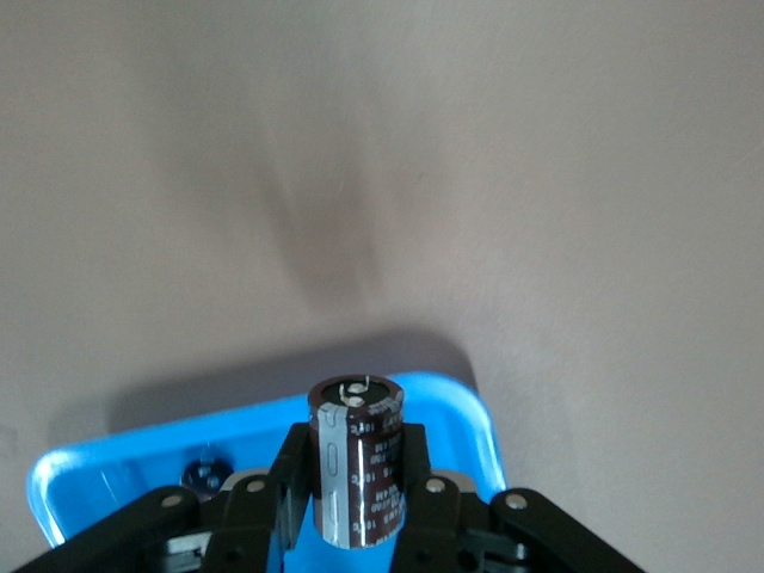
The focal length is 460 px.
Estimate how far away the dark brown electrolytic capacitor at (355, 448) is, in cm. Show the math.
Physical size: about 5.2 cm
Edge pixels: (355, 375), (357, 548)
Apparent size = sqrt((357 - 355)^2 + (548 - 375)^2) = 173 px
Depth = focal length * physical size / apparent size = 460 * 5.2 / 173 = 13.8 cm
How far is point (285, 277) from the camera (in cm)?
24.3
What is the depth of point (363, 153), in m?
0.22
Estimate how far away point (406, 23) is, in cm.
20.6
